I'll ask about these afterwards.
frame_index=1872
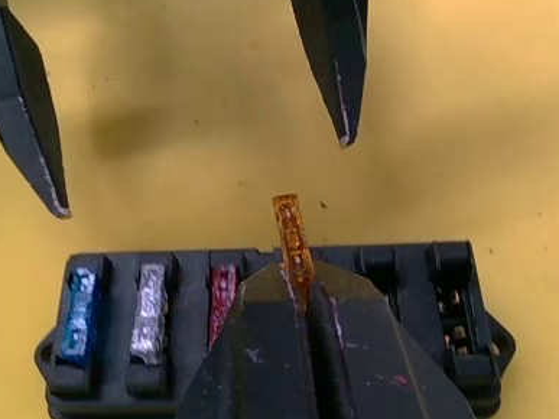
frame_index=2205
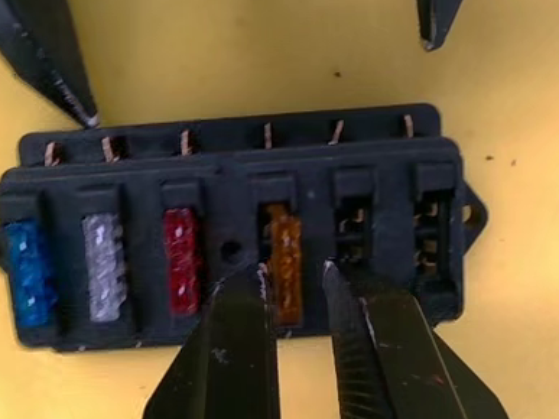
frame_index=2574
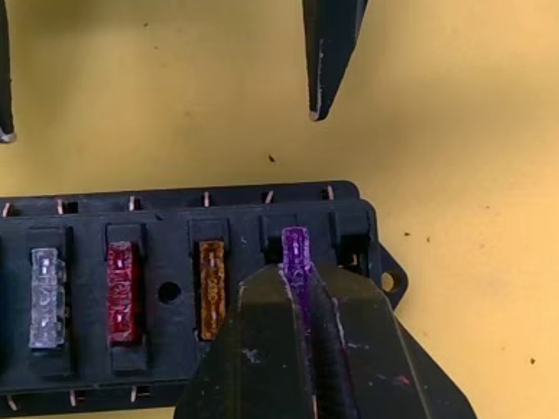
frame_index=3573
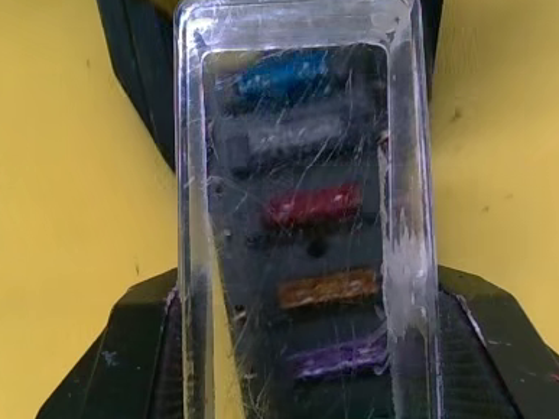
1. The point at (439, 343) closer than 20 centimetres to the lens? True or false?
True.
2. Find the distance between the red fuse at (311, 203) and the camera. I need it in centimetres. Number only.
9.8
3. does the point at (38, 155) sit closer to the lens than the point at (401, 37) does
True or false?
False.
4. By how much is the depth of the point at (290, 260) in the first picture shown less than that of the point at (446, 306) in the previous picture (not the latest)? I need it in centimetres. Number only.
5.1
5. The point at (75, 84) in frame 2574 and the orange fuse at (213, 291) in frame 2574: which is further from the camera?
point at (75, 84) in frame 2574
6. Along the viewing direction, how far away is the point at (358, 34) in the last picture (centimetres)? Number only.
9.7
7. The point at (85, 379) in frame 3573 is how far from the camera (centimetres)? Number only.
6.6
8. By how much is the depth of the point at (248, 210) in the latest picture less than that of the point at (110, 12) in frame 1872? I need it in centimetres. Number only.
10.0
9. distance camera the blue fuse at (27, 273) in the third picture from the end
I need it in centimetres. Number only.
10.4
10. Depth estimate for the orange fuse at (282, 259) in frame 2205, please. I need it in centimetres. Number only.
10.8
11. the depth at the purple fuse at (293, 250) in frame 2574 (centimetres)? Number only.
10.5
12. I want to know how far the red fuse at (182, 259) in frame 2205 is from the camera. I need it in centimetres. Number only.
10.6
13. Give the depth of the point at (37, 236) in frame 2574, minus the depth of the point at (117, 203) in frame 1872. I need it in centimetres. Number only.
-4.7
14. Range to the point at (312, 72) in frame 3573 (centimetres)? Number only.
9.8
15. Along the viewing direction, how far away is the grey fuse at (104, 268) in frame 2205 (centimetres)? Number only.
10.5
